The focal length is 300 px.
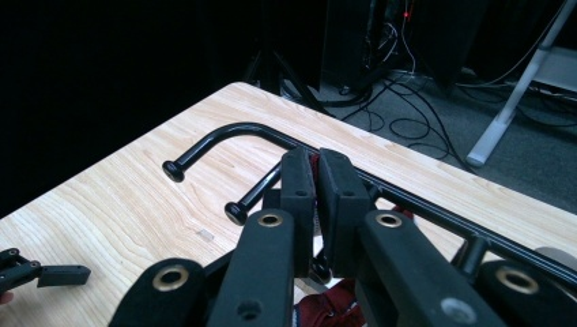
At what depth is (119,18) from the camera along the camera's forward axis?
0.78 metres

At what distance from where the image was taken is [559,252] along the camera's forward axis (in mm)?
305

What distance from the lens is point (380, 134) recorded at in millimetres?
1465

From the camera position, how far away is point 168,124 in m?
0.51

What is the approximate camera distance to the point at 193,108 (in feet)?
1.76

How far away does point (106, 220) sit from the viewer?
36.8 cm

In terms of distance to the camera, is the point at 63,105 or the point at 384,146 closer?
the point at 384,146

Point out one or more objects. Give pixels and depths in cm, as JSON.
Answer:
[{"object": "stand", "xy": [225, 134], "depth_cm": 17.1}]

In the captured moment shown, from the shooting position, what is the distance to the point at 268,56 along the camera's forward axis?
141.0cm

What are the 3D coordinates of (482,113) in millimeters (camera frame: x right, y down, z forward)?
(1019, -259, 1539)

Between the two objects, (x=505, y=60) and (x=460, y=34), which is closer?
(x=460, y=34)

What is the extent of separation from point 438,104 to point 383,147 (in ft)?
4.62

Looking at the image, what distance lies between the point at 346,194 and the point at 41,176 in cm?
91.4

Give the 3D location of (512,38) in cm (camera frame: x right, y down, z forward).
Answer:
(116.3, -64.4, 152.1)

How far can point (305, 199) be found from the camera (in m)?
0.08

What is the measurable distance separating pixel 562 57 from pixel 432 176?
1.28 meters

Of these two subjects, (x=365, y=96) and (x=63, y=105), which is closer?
(x=63, y=105)

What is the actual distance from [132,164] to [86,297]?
196mm
